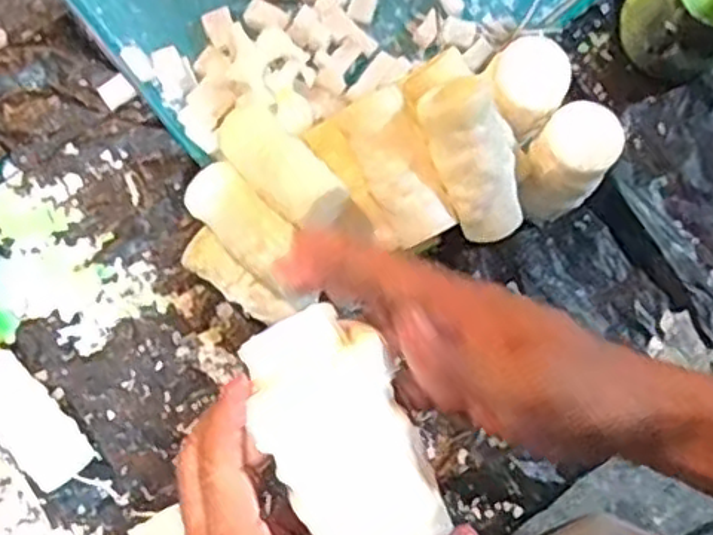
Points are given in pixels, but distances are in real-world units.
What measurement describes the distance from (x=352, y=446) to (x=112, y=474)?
1.215ft

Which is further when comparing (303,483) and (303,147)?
(303,147)

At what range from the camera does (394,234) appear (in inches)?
25.66

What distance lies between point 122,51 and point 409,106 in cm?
28.0

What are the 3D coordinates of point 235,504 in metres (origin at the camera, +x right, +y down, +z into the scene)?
(-0.052, 0.101, 0.349)

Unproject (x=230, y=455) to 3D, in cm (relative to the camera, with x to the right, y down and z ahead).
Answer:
(-5.5, 8.1, 35.7)

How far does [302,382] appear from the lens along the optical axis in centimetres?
38.1

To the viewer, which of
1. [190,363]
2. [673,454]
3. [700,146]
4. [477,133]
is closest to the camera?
[673,454]

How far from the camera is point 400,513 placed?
359 millimetres

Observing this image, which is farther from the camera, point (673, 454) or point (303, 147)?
point (303, 147)

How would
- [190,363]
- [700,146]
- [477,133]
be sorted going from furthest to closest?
[700,146] > [190,363] > [477,133]

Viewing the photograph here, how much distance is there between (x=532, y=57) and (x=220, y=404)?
0.43 metres

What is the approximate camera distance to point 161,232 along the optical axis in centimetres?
73.2

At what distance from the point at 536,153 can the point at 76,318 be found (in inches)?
15.90

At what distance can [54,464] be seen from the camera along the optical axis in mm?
648

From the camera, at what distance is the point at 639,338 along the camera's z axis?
734 millimetres

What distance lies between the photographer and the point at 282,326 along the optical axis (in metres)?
0.39

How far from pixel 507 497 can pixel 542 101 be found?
31.8cm

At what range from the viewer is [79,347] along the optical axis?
27.43 inches

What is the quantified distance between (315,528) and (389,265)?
122mm

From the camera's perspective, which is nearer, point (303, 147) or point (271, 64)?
point (303, 147)

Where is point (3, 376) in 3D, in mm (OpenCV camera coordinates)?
(-290, 89, 666)

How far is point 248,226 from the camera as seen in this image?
26.02 inches
